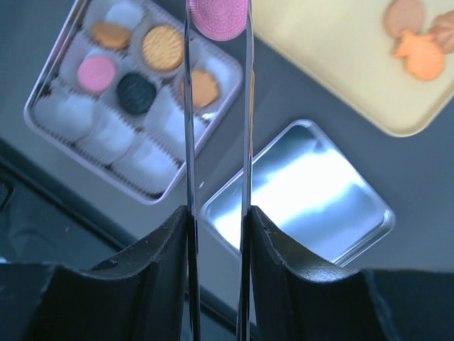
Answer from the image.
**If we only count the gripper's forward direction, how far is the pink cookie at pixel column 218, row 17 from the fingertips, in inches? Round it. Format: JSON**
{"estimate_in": 3}

